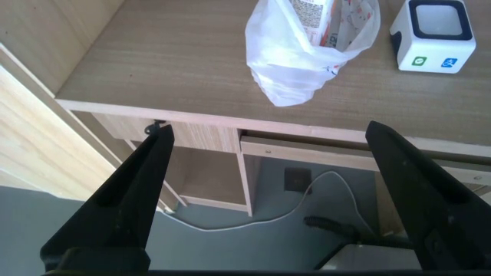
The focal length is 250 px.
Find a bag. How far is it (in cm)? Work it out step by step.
Position in the image: (292, 65)
Endpoints: (246, 53), (359, 53)
Apparent span = 359 − 246 = 113 px
True span ≈ 16.2 cm
Distance from the camera = focal length × true span / apparent span = 250 × 16.2 / 113 = 35.8 cm
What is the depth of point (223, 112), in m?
0.405
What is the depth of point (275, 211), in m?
1.035
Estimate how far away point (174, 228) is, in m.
1.026
